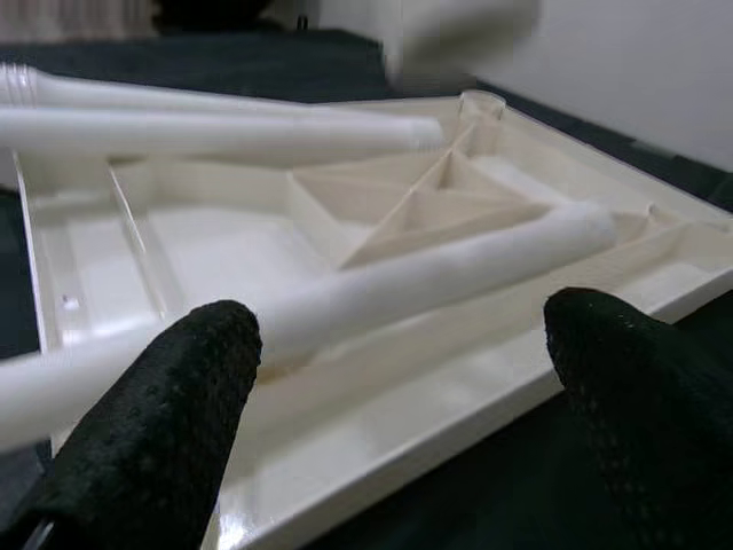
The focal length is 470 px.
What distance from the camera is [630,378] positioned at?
0.240 feet

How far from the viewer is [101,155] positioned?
0.942 feet

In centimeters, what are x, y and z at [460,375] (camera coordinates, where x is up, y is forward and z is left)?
(-4.6, 21.1, -4.0)

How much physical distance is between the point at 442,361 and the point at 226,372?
0.490 ft

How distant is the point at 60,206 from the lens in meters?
0.283

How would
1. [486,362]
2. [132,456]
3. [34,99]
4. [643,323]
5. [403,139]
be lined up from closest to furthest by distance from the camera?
[132,456]
[643,323]
[486,362]
[34,99]
[403,139]

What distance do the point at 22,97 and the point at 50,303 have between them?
0.149 meters

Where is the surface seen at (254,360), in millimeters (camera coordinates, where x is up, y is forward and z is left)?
(-18, 98, 24)

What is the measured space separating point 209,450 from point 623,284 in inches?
11.22

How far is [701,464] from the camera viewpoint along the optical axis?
2.37 inches

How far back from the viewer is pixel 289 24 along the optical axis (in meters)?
0.985

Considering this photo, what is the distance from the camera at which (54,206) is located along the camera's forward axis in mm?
282

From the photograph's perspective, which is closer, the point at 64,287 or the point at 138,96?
the point at 64,287

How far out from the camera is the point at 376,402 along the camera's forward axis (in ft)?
0.633

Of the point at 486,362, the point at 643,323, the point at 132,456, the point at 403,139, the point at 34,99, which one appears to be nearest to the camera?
the point at 132,456

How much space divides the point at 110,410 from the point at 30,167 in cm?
28.4

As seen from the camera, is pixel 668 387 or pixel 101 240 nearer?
pixel 668 387

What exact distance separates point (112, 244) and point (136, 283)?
0.039m

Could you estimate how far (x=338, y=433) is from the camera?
0.587 feet

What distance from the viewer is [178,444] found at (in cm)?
6.2

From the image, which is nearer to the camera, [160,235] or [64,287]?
[64,287]

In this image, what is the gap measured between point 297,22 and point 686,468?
108.3cm

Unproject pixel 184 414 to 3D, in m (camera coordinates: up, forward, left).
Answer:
(-0.020, 0.065, 0.026)
